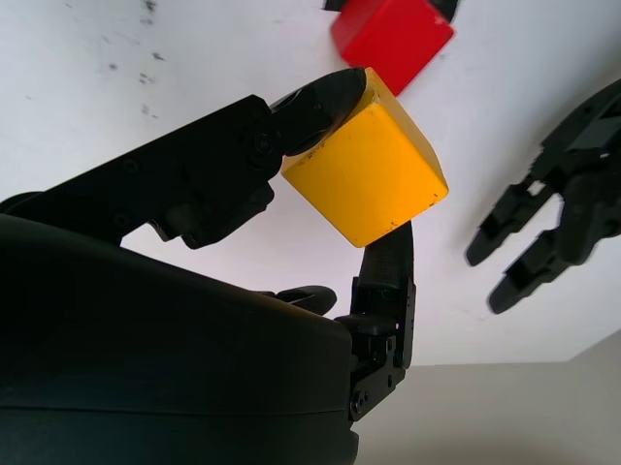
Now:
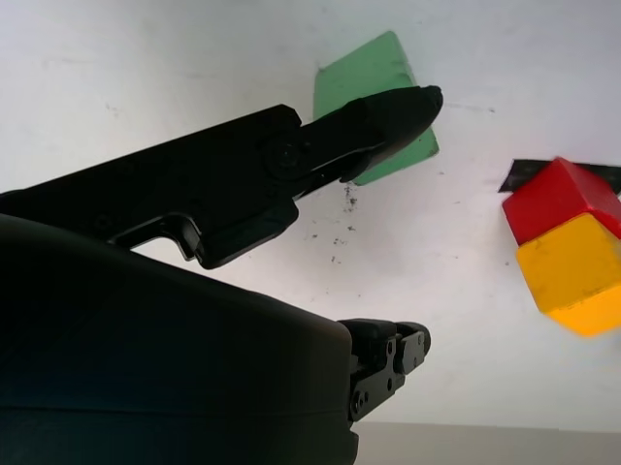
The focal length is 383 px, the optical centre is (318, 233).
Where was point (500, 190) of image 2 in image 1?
[325, 8]
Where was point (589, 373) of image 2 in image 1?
[441, 288]
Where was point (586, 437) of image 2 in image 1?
[445, 368]
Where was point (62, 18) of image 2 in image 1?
out of view
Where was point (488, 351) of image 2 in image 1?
[344, 260]
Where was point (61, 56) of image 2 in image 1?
out of view
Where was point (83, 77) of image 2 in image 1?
out of view
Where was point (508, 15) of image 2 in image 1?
out of view
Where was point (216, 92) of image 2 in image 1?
out of view
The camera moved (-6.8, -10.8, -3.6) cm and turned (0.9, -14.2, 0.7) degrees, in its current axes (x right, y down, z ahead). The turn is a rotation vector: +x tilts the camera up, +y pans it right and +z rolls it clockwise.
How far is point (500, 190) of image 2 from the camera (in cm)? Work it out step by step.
In image 1: (325, 8)
Lens distortion: small
Without the rotation = (325, 8) rotated by (-0.9, 14.2, -0.7) degrees = (419, 8)
Disparity in y = 8 - 190 = -182 px
Pixels from centre = 8 - 233 = -225 px
Depth = (focal length · move down - pixels from centre · move ahead) / disparity = (383 · (-10.8) - (-225) · (-3.6)) / (-182) = (-4136.4 - 810) / (-182) = -4946.4 / (-182) = 27.2 cm
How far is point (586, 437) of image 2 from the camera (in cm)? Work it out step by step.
In image 1: (445, 368)
Lens distortion: small
Without the rotation = (445, 368) rotated by (-0.9, 14.2, -0.7) degrees = (566, 390)
Disparity in y = 390 - 437 = -47 px
Pixels from centre = 390 - 233 = 157 px
Depth = (focal length · move down - pixels from centre · move ahead) / disparity = (383 · (-10.8) - 157 · (-3.6)) / (-47) = (-4136.4 - (-565.2)) / (-47) = -3571.2 / (-47) = 76.0 cm
